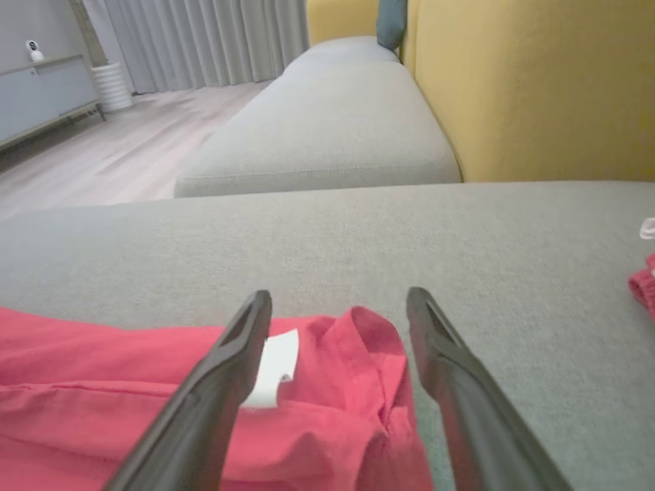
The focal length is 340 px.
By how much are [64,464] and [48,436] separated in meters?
0.018

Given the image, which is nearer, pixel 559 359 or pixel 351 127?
pixel 559 359

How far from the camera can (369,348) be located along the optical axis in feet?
0.640

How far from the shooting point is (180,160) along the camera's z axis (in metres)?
1.805

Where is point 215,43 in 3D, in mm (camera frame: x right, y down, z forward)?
(-1103, -1992, 3470)

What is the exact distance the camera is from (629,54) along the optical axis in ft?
1.344

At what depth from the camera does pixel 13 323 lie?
0.244 metres

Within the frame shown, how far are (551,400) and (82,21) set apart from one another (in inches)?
153.62

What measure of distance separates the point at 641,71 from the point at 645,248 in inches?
11.61

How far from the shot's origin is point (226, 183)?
636mm

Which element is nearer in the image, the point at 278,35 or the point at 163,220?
the point at 163,220

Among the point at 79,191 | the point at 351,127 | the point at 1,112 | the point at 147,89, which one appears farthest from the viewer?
the point at 147,89

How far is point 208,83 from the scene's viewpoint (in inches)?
145.05

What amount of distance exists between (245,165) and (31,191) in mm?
1680

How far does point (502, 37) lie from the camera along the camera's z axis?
47.1cm

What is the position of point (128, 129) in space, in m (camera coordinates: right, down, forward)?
(-1.433, -0.831, 2.492)

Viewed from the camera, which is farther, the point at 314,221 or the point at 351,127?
the point at 351,127

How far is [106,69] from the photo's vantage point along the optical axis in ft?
9.633

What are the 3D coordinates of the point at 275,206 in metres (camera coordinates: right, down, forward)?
(-0.063, -0.047, 0.413)

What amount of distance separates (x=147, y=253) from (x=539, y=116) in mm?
530

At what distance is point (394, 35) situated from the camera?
1639 mm

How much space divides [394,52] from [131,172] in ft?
4.777

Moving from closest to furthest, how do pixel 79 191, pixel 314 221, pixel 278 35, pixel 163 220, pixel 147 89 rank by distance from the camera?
pixel 314 221
pixel 163 220
pixel 79 191
pixel 278 35
pixel 147 89
